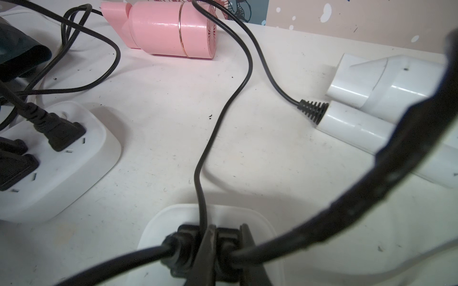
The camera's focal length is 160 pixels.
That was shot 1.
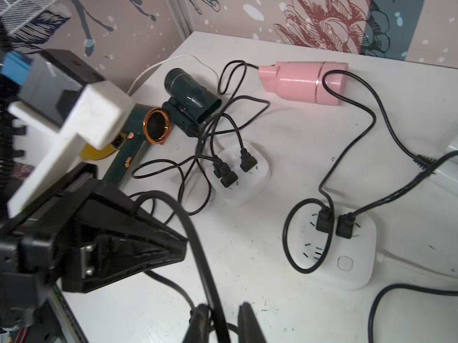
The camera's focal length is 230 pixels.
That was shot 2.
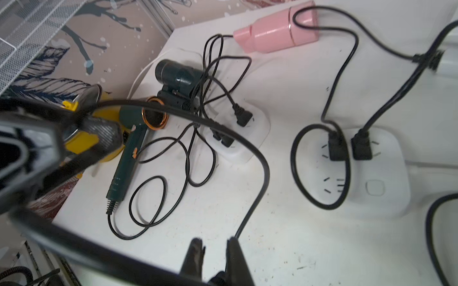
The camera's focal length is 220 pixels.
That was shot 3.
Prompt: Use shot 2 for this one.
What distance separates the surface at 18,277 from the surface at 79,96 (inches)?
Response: 3.8

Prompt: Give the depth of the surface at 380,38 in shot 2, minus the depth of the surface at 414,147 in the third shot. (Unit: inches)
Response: 8.6

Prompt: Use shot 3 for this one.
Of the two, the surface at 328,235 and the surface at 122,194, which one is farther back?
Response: surface at 122,194

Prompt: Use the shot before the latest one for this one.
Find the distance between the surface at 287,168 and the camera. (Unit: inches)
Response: 16.3

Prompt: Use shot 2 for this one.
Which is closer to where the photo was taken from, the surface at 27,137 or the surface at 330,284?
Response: surface at 27,137

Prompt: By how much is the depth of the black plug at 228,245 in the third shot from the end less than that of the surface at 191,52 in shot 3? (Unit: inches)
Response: 21.4

